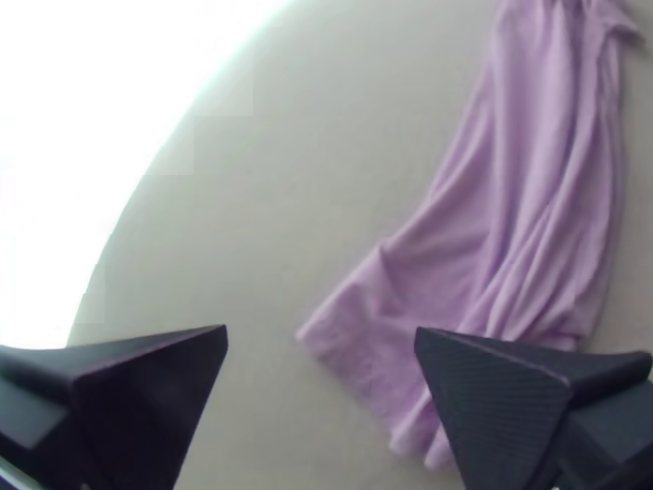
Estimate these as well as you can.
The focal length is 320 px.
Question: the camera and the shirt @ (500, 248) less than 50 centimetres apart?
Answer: Yes.

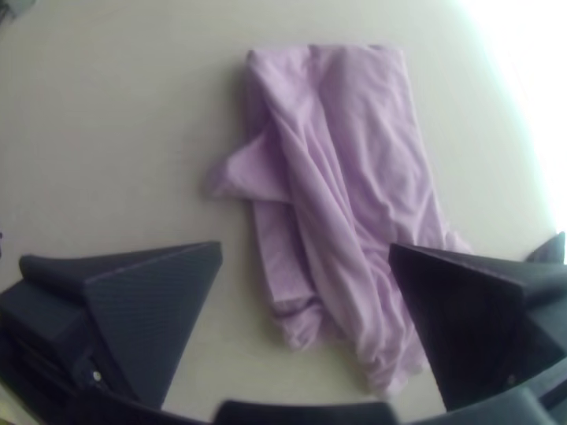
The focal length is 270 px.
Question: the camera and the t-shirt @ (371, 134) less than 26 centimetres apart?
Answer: Yes.

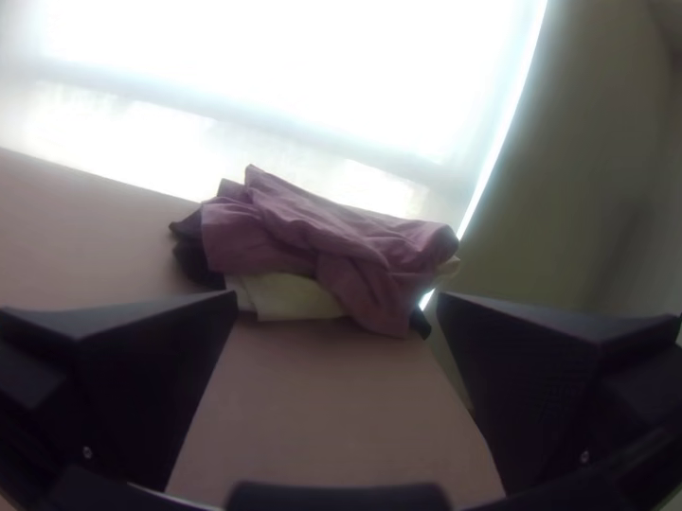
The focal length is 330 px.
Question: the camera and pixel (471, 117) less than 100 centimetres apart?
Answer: Yes.

